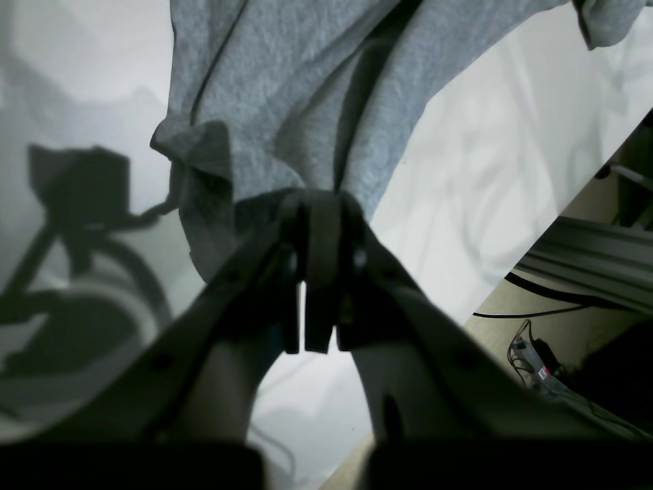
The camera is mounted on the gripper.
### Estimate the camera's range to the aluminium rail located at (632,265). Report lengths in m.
0.396 m

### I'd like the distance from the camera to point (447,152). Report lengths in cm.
32.5 cm

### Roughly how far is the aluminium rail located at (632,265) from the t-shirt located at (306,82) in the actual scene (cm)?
39.0 cm

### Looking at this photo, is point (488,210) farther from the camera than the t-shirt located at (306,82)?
yes

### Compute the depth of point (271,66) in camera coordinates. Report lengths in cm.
22.5 cm

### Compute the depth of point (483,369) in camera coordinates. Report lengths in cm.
6.3 cm

